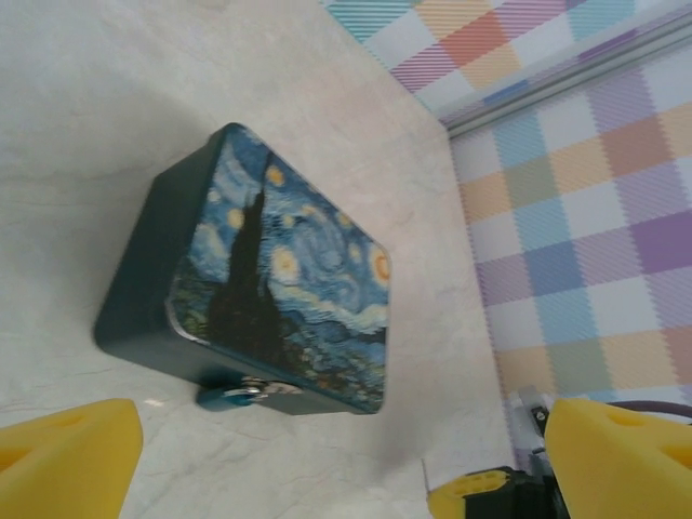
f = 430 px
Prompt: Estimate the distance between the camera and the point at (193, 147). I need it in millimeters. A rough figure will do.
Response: 307

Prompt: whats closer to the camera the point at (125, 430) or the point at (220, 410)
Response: point at (125, 430)

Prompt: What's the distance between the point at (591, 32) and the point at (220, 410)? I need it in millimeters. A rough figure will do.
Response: 812

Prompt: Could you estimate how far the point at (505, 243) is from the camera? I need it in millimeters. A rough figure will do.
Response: 836

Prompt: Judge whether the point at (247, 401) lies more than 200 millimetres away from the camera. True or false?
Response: true

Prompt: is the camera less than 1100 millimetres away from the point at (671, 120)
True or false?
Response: true

